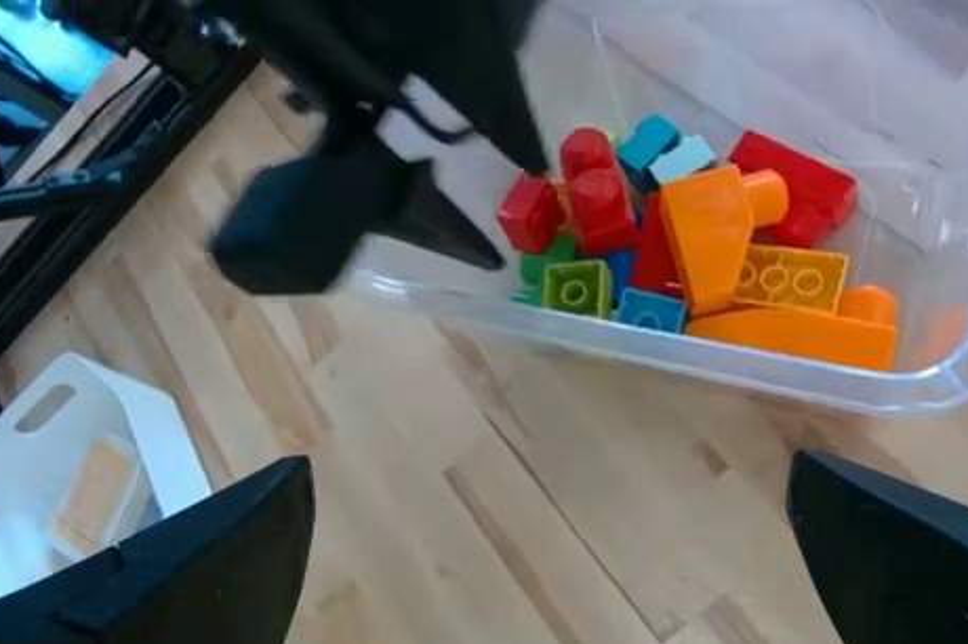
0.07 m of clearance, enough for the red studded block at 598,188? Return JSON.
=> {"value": true}
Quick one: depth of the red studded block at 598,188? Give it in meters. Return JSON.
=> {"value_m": 0.351}
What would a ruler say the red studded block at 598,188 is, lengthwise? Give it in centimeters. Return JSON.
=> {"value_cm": 6.6}
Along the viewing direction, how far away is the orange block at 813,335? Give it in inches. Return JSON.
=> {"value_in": 12.3}
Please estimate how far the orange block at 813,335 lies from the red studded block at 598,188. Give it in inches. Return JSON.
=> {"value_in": 5.0}
